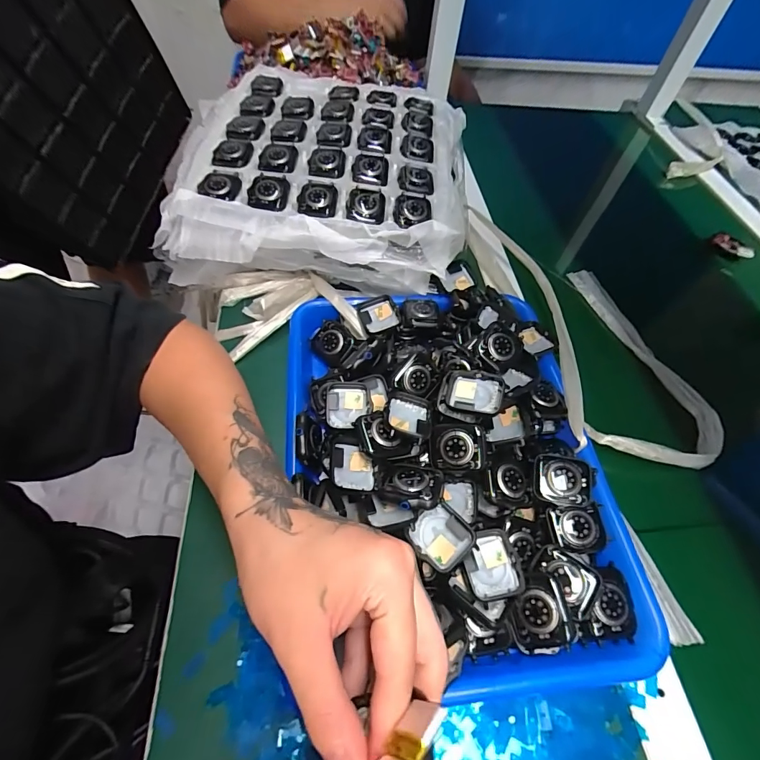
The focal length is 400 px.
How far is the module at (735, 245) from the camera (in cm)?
54.5
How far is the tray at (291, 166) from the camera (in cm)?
48.7
